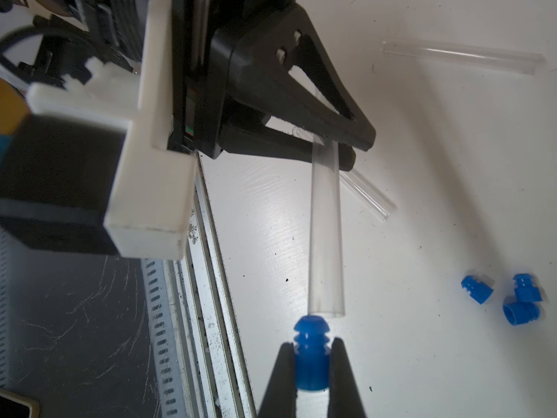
- From the point of view of a person staring straight into this camera, is the bare tube at pixel x=502, y=59 toward their right or left?
- Left
- Which way in the image would the bright blue stopper at pixel x=312, y=352 need to slide to cover the bare tube at pixel x=502, y=59, right or left?
- Right
- If the rule is 'grab the bare tube at pixel x=502, y=59 unless it is closer to the camera than the bright blue stopper at pixel x=312, y=352', should the bare tube at pixel x=502, y=59 be grabbed?
- Yes
